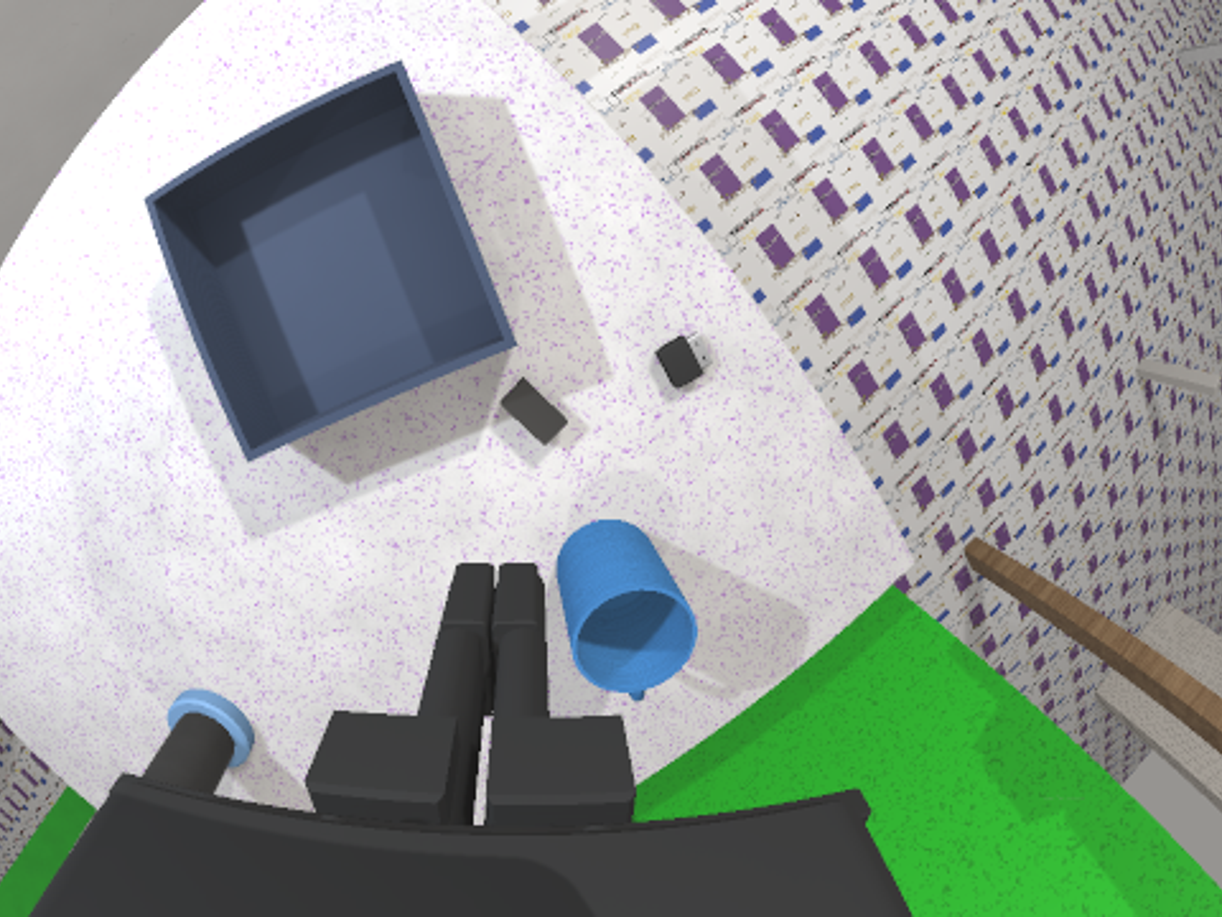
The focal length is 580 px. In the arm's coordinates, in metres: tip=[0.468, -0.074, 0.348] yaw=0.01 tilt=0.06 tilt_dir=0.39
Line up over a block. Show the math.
Block: at (533, 411)
Going straight down, the gripper lands at: (500, 411)
Gap right in the picture: about 0.023 m
Gap up in the picture: about 0.003 m
Picture right, in the arm's axes = (cos(yaw), sin(yaw)) = (cos(0.01), sin(0.01)) = (1.000, 0.010)
Picture up, in the arm's axes = (-sin(yaw), cos(yaw)) = (-0.010, 1.000)
Move = gap right * picture right + gap up * picture up = 0.023 * (1.000, 0.010) + 0.003 * (-0.010, 1.000) = (0.023, 0.003) m
New position = tip + move = (0.468, -0.074) + (0.023, 0.003) = (0.491, -0.071) m
Distance to move = sqrt(0.023^2 + 0.003^2) = 0.023 m
Lined up before moving (within 0.02 m)? 0.023 >= 0.02, so no
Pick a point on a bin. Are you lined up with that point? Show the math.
Bin: at (327, 263)
Going straight down, the gripper lands at: (500, 411)
Gap right in the picture: about -0.118 m
Gap up in the picture: about 0.109 m
Picture right, in the arm's axes = (cos(yaw), sin(yaw)) = (cos(0.01), sin(0.01)) = (1.000, 0.010)
Picture up, in the arm's axes = (-sin(yaw), cos(yaw)) = (-0.010, 1.000)
Move = gap right * picture right + gap up * picture up = -0.118 * (1.000, 0.010) + 0.109 * (-0.010, 1.000) = (-0.119, 0.108) m
New position = tip + move = (0.468, -0.074) + (-0.119, 0.108) = (0.349, 0.034) m
Distance to move = sqrt((-0.119)^2 + 0.108^2) = 0.161 m
Lined up (within 0.02 m)? 0.161 >= 0.02, so no
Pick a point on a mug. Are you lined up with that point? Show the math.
Mug: at (630, 622)
Going straight down, the gripper lands at: (500, 411)
Gap right in the picture: about 0.093 m
Gap up in the picture: about -0.157 m
Picture right, in the arm's axes = (cos(yaw), sin(yaw)) = (cos(0.01), sin(0.01)) = (1.000, 0.010)
Picture up, in the arm's axes = (-sin(yaw), cos(yaw)) = (-0.010, 1.000)
Move = gap right * picture right + gap up * picture up = 0.093 * (1.000, 0.010) + (-0.157) * (-0.010, 1.000) = (0.095, -0.156) m
New position = tip + move = (0.468, -0.074) + (0.095, -0.156) = (0.563, -0.230) m
Distance to move = sqrt(0.095^2 + (-0.156)^2) = 0.183 m
Lined up (within 0.02 m)? 0.183 >= 0.02, so no
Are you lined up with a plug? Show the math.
Plug: at (683, 360)
Going straight down, the gripper lands at: (500, 411)
Gap right in the picture: about 0.128 m
Gap up in the picture: about 0.037 m
Picture right, in the arm's axes = (cos(yaw), sin(yaw)) = (cos(0.01), sin(0.01)) = (1.000, 0.010)
Picture up, in the arm's axes = (-sin(yaw), cos(yaw)) = (-0.010, 1.000)
Move = gap right * picture right + gap up * picture up = 0.128 * (1.000, 0.010) + 0.037 * (-0.010, 1.000) = (0.128, 0.038) m
New position = tip + move = (0.468, -0.074) + (0.128, 0.038) = (0.596, -0.036) m
Distance to move = sqrt(0.128^2 + 0.038^2) = 0.134 m
Lined up (within 0.02 m)? 0.134 >= 0.02, so no
